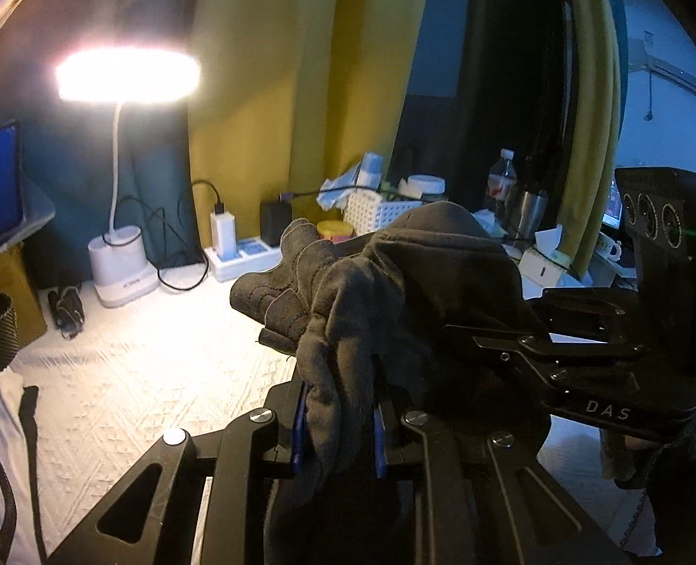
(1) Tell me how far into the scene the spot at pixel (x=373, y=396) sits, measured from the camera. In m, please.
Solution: 0.091 m
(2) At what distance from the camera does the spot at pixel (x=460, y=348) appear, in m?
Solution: 0.132 m
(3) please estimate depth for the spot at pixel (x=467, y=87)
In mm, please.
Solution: 813 mm
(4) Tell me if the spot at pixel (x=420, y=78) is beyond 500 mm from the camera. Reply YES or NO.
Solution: YES
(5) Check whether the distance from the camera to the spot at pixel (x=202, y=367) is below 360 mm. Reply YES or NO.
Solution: YES
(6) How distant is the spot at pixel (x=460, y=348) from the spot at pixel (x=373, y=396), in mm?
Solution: 63 mm
